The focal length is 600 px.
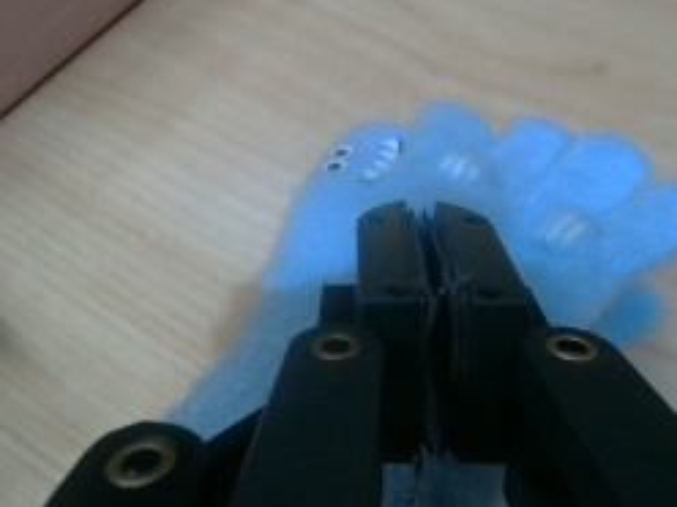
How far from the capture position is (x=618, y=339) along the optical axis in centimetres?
16.5

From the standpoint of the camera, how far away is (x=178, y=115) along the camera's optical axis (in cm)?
23.2

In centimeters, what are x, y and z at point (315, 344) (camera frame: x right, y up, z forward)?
(-0.3, -1.1, 7.5)

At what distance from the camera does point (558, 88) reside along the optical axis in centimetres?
21.4

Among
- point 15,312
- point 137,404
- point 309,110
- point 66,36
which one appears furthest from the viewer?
point 66,36

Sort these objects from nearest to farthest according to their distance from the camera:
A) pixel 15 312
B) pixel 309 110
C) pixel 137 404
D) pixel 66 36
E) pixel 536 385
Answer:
pixel 536 385 < pixel 137 404 < pixel 15 312 < pixel 309 110 < pixel 66 36

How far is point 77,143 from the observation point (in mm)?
232

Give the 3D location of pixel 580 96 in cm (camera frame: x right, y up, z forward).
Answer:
(8.8, 5.7, 21.1)

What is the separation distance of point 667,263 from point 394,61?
0.12 metres

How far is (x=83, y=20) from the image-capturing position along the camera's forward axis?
25.1 centimetres

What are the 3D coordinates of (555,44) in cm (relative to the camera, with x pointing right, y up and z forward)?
(8.5, 8.2, 22.5)

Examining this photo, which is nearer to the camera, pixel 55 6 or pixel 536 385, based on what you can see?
pixel 536 385

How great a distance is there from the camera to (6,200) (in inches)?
8.75

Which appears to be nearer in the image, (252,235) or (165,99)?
(252,235)

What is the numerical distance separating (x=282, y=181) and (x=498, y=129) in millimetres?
79

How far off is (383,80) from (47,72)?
5.59 inches

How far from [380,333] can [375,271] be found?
0.01 metres

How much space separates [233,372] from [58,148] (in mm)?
123

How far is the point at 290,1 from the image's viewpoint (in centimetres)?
25.9

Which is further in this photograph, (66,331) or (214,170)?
(214,170)

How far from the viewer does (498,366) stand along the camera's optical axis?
0.256 feet

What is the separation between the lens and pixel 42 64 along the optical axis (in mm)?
245

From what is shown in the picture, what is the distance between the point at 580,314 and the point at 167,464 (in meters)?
0.13
